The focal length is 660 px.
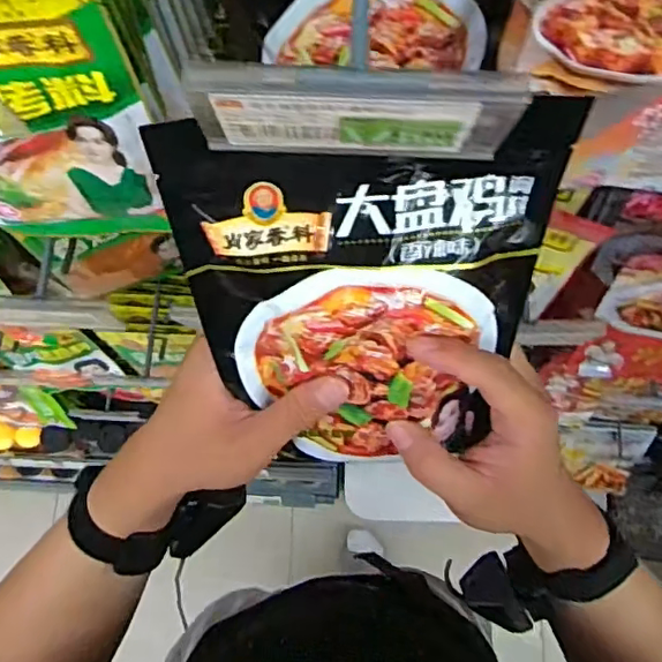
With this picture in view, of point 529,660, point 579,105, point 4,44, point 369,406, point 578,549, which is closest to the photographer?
point 579,105

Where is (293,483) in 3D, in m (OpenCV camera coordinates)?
(-0.077, 0.316, 1.354)

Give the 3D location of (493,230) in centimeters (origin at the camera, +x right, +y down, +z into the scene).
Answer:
(6.8, -4.3, 27.6)

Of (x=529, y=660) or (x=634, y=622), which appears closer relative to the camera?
(x=634, y=622)

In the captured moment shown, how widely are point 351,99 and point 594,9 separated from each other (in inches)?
6.08

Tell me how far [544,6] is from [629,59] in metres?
0.05

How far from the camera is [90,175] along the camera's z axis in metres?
0.35

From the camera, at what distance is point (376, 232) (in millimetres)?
271

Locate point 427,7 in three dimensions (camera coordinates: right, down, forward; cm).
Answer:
(5.2, -17.3, 35.1)

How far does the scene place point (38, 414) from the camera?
1.03m

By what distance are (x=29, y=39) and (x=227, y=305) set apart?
136 mm

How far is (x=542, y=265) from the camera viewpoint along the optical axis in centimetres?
55.6

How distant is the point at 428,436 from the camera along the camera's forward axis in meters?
0.34

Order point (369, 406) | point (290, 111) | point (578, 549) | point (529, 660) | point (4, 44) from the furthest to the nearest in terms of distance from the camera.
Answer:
1. point (529, 660)
2. point (578, 549)
3. point (369, 406)
4. point (4, 44)
5. point (290, 111)

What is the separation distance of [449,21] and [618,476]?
1102 millimetres

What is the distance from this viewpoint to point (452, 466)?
334 millimetres

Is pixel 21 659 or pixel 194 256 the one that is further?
pixel 21 659

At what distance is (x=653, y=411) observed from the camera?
0.99 meters

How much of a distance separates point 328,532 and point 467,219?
1299mm

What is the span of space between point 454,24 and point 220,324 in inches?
8.40

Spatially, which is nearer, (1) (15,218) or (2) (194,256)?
(2) (194,256)

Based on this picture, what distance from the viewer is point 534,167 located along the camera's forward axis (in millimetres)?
255

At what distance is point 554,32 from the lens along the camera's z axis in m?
0.29
